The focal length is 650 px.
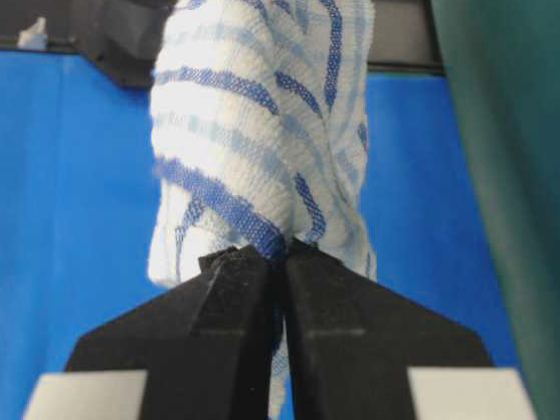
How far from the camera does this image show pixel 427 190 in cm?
62.4

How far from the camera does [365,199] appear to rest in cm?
60.5

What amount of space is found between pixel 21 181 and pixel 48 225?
5.0 cm

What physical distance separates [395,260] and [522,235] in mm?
108

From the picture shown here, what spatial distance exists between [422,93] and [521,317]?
25.2cm

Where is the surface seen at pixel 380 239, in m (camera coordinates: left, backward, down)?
(-0.090, -0.588, 0.027)

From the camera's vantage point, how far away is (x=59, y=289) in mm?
512

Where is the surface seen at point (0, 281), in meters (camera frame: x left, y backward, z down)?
(0.221, -0.513, 0.057)

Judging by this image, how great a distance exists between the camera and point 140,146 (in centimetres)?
58.0

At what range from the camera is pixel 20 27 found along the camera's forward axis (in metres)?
0.620

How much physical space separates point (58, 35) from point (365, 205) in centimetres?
33.2

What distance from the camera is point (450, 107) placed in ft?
2.224

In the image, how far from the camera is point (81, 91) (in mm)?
600

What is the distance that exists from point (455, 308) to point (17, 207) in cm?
38.5

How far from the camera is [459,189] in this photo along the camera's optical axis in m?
0.633

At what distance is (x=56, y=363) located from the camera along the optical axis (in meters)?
0.484

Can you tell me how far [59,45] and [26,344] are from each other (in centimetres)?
28.8

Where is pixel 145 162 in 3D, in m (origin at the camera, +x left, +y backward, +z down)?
(0.118, -0.575, -0.042)
